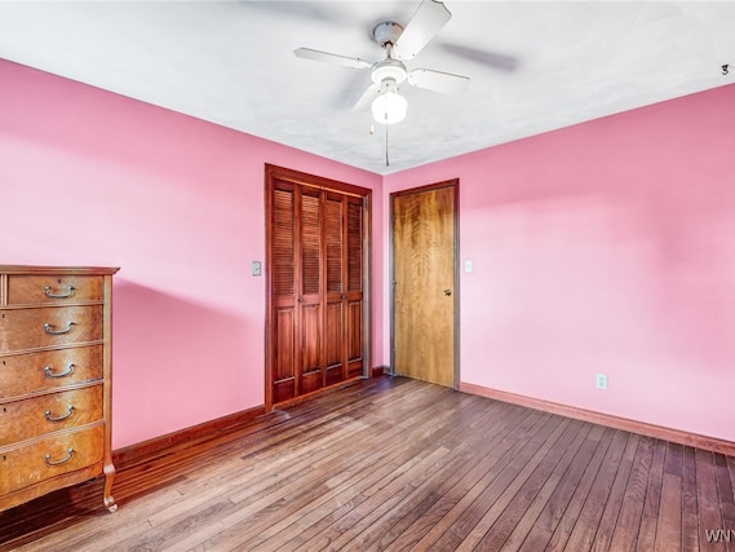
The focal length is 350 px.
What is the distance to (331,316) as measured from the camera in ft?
12.0

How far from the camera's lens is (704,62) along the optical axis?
2005 mm

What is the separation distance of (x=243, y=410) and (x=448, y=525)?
1879mm

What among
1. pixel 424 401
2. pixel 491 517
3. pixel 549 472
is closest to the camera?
pixel 491 517

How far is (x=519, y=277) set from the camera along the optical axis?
317cm

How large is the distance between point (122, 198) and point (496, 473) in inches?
116

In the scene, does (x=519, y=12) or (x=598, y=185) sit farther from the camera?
(x=598, y=185)

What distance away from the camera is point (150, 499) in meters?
1.89

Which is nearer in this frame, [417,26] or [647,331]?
[417,26]

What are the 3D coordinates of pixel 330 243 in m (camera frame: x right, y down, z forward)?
(-0.39, -0.34, 3.63)

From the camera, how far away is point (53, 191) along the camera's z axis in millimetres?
2065

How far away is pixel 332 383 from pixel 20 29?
3.31m

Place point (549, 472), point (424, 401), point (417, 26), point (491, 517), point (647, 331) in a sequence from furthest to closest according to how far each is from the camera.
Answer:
point (424, 401) > point (647, 331) > point (549, 472) > point (491, 517) > point (417, 26)

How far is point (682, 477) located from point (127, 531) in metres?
3.00

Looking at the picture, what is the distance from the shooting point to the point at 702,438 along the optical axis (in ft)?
7.67

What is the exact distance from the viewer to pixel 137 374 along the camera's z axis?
235 cm

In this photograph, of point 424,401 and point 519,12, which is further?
point 424,401

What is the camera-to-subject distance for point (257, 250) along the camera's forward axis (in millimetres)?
3015

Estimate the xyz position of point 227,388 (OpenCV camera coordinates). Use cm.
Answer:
(-113, 91, 283)

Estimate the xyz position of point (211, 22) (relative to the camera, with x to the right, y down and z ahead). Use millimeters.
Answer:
(-747, -1211, 1672)

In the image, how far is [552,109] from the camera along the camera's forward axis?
257 cm

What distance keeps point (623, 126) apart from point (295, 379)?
344 cm

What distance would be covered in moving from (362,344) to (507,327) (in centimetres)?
158
